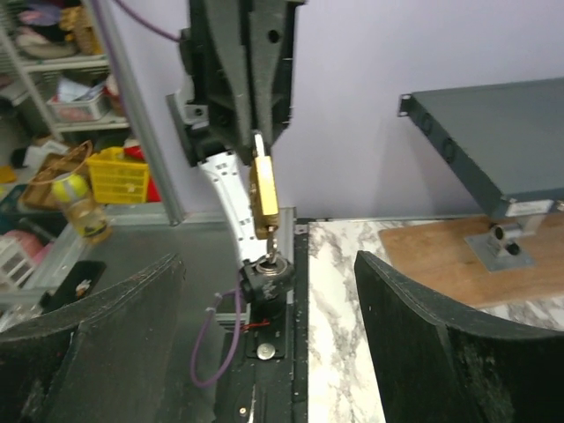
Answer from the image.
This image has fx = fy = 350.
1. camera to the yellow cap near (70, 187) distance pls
72.5 cm
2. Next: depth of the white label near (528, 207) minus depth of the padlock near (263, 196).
25.0 cm
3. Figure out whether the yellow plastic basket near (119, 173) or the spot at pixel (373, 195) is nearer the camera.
the spot at pixel (373, 195)
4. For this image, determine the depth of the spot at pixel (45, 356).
6.2 cm
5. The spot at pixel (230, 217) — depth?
56.6 cm
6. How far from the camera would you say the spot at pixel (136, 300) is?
9.8 cm
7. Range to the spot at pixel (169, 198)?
82.2 cm
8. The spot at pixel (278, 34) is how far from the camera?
21.1 cm
